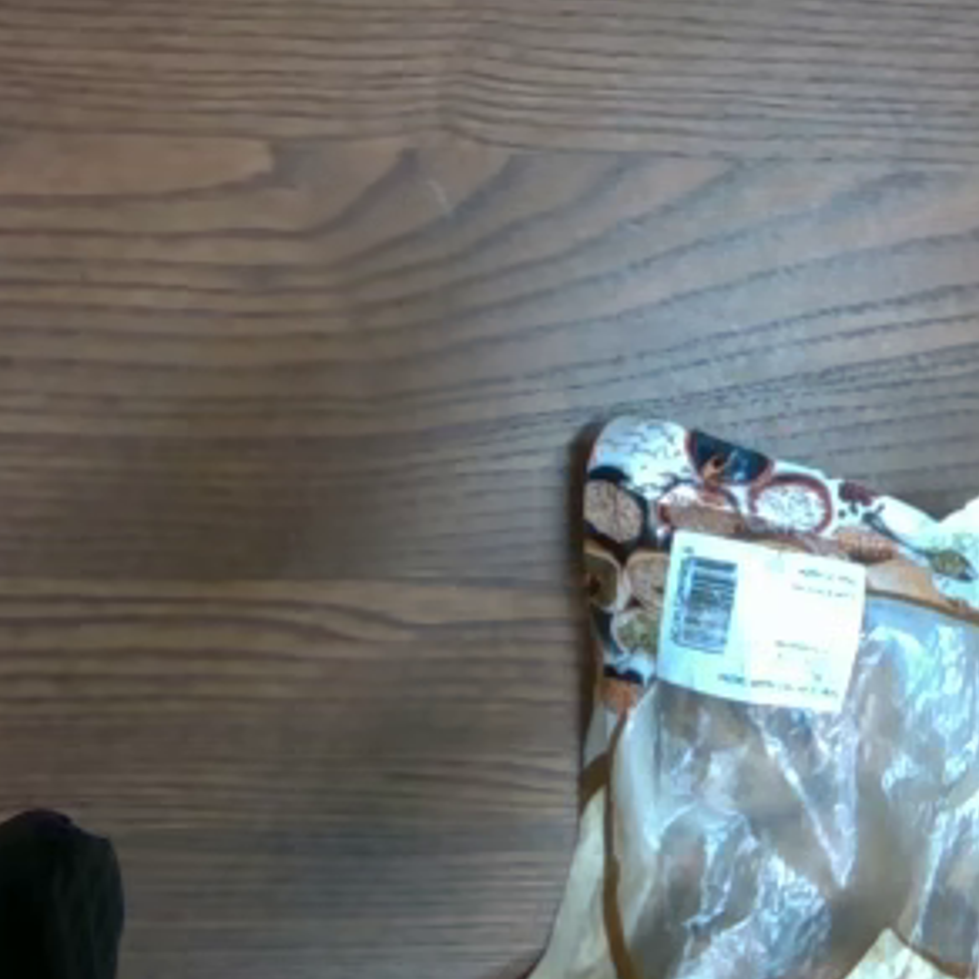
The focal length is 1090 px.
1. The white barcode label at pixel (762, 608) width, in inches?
~1.9 in
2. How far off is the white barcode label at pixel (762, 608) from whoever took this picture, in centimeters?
~27.0 cm
